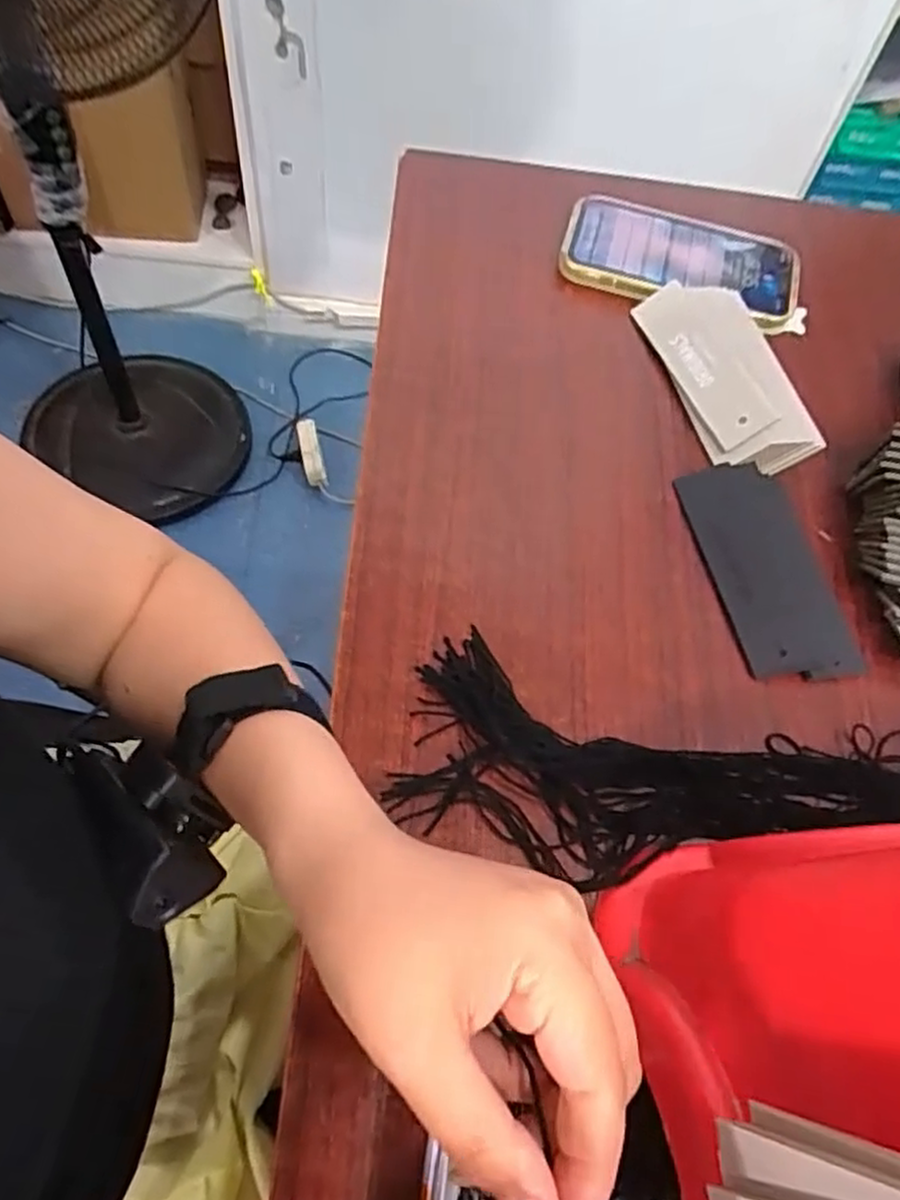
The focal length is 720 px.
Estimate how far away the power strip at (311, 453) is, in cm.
135.2
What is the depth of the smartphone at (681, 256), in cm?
48.1
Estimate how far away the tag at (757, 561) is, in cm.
38.2
